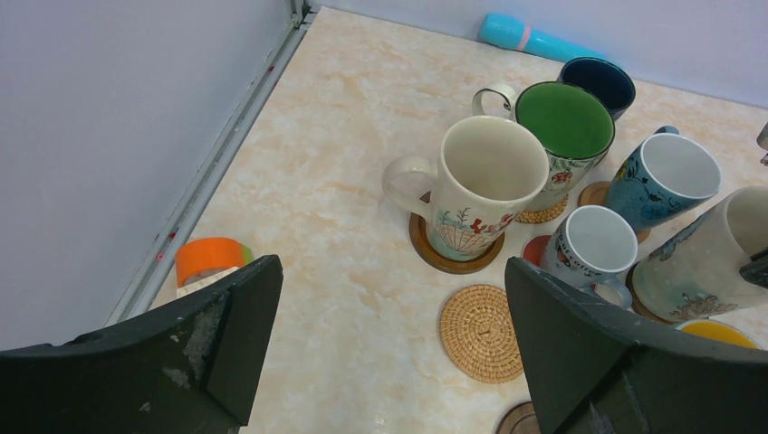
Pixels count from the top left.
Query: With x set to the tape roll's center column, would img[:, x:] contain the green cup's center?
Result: Yes
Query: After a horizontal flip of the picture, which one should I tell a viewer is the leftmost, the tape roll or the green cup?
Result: The green cup
